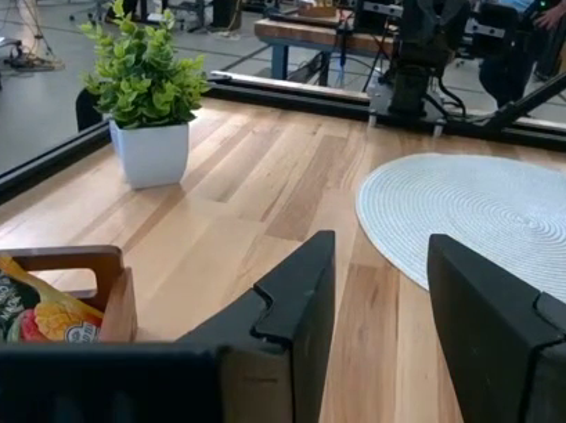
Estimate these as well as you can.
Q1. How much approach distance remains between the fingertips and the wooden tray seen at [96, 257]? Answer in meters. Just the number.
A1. 0.136

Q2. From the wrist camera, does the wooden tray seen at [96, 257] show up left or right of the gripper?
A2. left

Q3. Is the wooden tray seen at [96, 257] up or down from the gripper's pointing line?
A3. down

